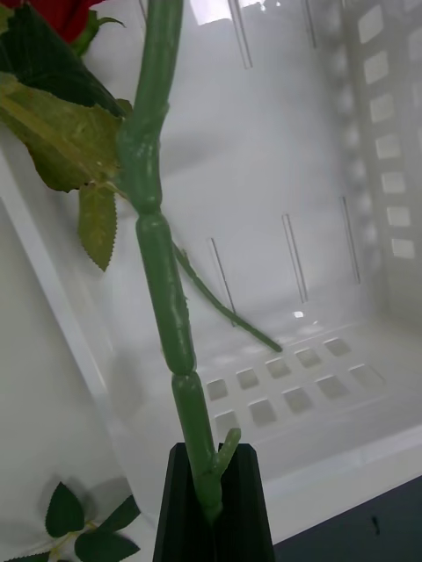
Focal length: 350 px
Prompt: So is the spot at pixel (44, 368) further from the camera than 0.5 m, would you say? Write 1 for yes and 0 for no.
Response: 0

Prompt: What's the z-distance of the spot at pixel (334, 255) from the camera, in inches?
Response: Maybe 10.8 in.

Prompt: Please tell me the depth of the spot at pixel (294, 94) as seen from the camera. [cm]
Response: 24.1 cm.

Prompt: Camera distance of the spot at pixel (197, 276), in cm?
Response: The depth is 26.3 cm.

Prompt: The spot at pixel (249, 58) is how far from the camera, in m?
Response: About 0.231 m from the camera.

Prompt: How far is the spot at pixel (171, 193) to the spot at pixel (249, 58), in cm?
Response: Estimated: 10.4 cm.

